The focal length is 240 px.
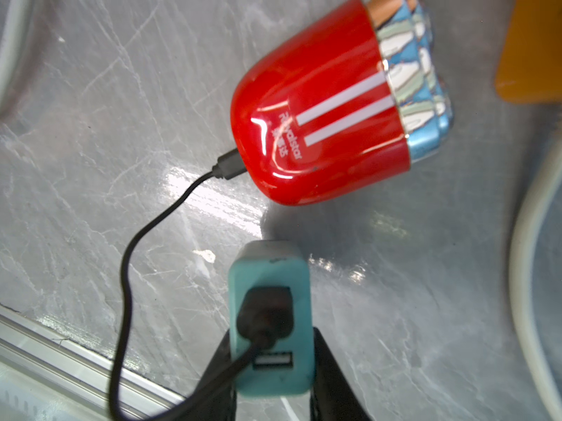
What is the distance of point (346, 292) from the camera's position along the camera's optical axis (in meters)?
0.132

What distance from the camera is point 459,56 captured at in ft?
0.302

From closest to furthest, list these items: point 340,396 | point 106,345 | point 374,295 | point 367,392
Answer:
point 340,396 < point 374,295 < point 367,392 < point 106,345

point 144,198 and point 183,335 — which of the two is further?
point 183,335

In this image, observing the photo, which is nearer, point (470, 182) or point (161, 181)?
point (470, 182)

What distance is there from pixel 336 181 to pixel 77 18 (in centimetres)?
14.4

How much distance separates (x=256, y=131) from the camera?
80 mm

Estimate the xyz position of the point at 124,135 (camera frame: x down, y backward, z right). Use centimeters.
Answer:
(-3.8, -12.5, -8.5)

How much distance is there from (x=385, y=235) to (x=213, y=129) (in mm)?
98

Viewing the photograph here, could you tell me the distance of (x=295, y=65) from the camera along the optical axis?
0.240 ft

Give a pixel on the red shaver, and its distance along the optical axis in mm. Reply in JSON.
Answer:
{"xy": [319, 108], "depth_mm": 74}

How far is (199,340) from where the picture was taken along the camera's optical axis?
162 mm

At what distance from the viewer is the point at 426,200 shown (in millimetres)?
110

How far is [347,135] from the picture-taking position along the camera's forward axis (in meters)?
0.076

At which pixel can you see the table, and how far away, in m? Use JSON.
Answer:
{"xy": [52, 145], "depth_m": 0.134}

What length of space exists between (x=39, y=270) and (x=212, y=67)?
19.0 cm

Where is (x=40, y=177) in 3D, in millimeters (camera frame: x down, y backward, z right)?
(-19, -143, -152)

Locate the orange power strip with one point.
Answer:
[556, 51]

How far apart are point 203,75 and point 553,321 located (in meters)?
0.198

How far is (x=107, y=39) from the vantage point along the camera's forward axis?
0.363ft
